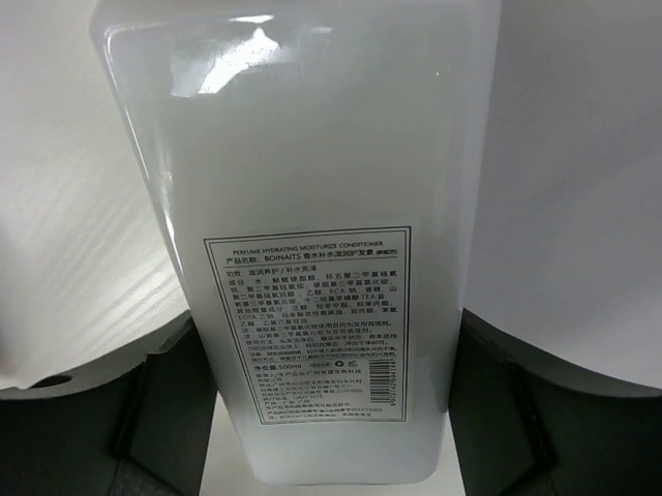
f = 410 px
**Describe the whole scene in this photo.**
A pale plastic bottle with a printed label is held between two dark gripper fingers that reach in from the lower corners. The label carries small dark text and a barcode. The background is a plain, light grey surface.

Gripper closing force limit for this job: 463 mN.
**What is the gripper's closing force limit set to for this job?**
The closing force limit is 463 mN.

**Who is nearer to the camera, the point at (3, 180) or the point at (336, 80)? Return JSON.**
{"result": "point at (336, 80)"}

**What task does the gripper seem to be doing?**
Grasping a bottle

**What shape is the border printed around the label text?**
The border is rectangular.

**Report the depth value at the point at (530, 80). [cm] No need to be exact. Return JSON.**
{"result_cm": 13}

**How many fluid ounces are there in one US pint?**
There are 16 US fluid ounces in one US pint.

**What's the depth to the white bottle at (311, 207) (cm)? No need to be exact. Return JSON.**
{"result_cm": 9}

